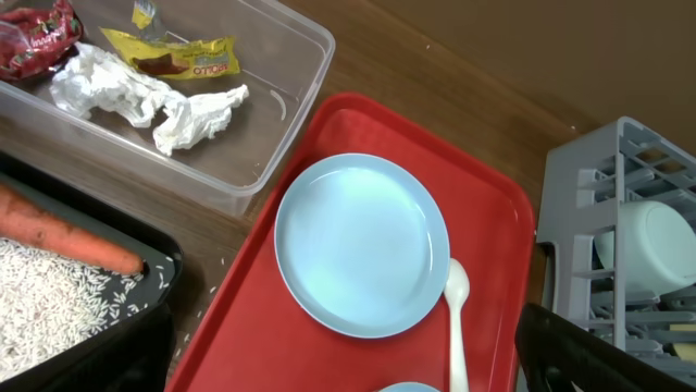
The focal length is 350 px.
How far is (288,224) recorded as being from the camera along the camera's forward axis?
0.35 metres

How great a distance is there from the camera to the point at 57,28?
32.3 centimetres

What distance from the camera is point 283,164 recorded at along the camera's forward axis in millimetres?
372

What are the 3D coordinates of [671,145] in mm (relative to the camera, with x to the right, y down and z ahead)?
(412, -66, 445)

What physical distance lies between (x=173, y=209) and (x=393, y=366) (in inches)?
9.95

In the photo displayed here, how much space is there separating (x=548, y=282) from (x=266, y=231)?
337 mm

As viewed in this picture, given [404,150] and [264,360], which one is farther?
[404,150]

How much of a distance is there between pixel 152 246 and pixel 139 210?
1.48 inches

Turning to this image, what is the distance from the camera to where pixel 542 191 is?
48.5 cm

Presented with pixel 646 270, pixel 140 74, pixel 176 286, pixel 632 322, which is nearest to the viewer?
pixel 176 286

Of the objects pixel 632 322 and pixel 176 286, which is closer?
pixel 176 286

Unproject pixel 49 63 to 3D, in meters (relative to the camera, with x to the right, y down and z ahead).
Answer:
(-0.272, -0.122, 0.318)

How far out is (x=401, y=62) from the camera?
48.7 centimetres

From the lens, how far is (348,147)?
40.6cm

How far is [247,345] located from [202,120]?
20.8cm

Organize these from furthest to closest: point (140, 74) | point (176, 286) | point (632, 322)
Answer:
1. point (632, 322)
2. point (140, 74)
3. point (176, 286)

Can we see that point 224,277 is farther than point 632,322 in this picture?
No

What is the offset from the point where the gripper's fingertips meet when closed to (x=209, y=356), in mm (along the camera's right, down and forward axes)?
(-114, 98, 195)

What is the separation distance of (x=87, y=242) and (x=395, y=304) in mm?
273

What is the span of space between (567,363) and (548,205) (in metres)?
0.44

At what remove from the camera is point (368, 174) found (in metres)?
0.40

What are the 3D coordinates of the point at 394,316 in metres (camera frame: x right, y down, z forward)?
(0.045, 0.117, 0.346)

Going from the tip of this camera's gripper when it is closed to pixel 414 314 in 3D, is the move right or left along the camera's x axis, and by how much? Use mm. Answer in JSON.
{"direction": "right", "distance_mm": 66}

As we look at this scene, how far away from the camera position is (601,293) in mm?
359

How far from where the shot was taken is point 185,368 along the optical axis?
10.71 inches

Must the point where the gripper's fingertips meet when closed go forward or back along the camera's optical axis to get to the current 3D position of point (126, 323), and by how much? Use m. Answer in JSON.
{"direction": "back", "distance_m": 0.017}

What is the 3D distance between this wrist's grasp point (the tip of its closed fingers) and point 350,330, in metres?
0.24
